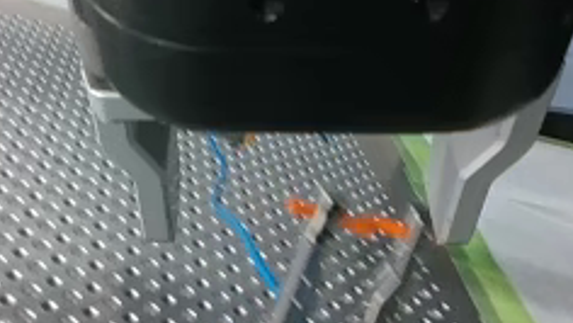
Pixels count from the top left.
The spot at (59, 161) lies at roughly 48.9 centimeters from the camera.
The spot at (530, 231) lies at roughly 63.9 centimeters from the camera.
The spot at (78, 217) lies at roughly 43.4 centimeters from the camera.
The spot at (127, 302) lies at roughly 37.8 centimeters from the camera.
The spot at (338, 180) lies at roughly 59.9 centimeters from the camera.
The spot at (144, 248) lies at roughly 42.6 centimeters from the camera.
